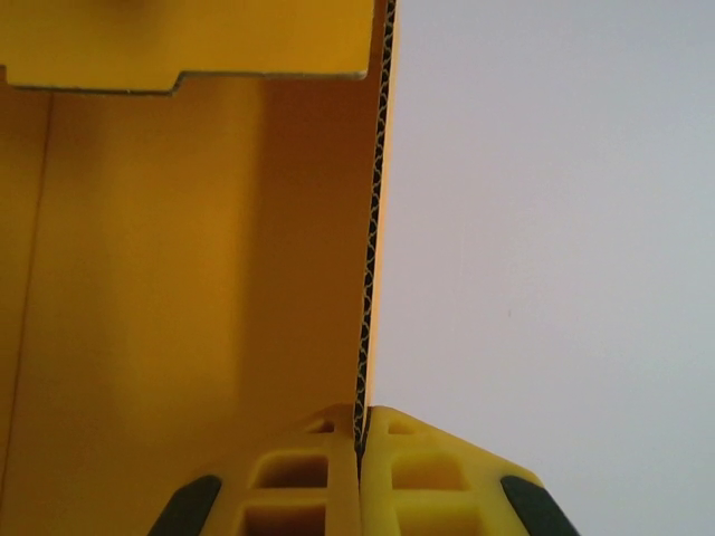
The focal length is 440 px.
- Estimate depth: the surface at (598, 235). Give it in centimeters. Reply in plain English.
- The camera sees the surface at (598, 235) at a depth of 43.8 cm.
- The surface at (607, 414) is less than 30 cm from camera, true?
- No
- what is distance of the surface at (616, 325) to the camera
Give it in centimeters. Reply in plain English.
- The surface at (616, 325) appears at a camera distance of 44.5 cm.
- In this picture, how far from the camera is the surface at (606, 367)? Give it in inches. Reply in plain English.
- In this image, the depth of the surface at (606, 367) is roughly 17.8 in.
